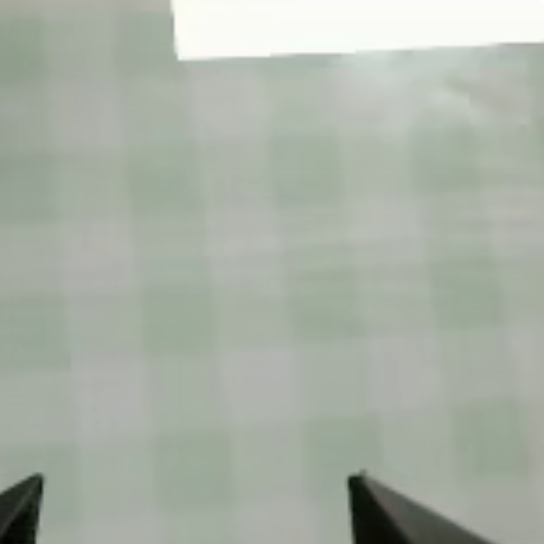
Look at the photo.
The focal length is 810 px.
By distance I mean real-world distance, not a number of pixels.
Question: How much distance lies between the spot at pixel 133,76 and the spot at pixel 108,339, point to point?
Answer: 16.2 cm

Question: How much distance lies between the spot at pixel 215,19 and the spot at pixel 279,407, point to point?
Answer: 24.3 cm

Question: How much distance lies between the spot at pixel 179,250 and the spot at pixel 44,439, point to point?
Answer: 12.7 cm

Question: What's the additional depth of the spot at pixel 215,19 compared with the spot at pixel 279,407?
Answer: 7.8 cm

Question: the depth at the spot at pixel 133,76?
Answer: 48.8 cm

Question: Estimate the camera's range to the spot at pixel 108,339.
Answer: 43.2 cm

